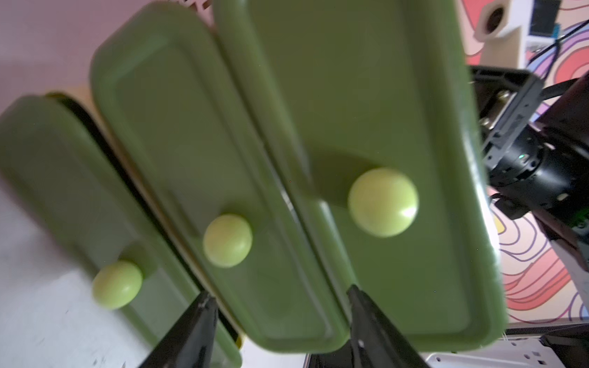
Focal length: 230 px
Question: For this image, determine the depth of pixel <271, 336>.
Options: 725 millimetres | 72 millimetres | 155 millimetres | 335 millimetres
Answer: 155 millimetres

Question: How far is pixel <31, 291> from me, looking through this camera?
Options: 180 millimetres | 126 millimetres | 259 millimetres
Answer: 126 millimetres

Question: Now find how far pixel <261, 96> is from pixel <271, 336>.
Options: 140 millimetres | 280 millimetres
Answer: 140 millimetres

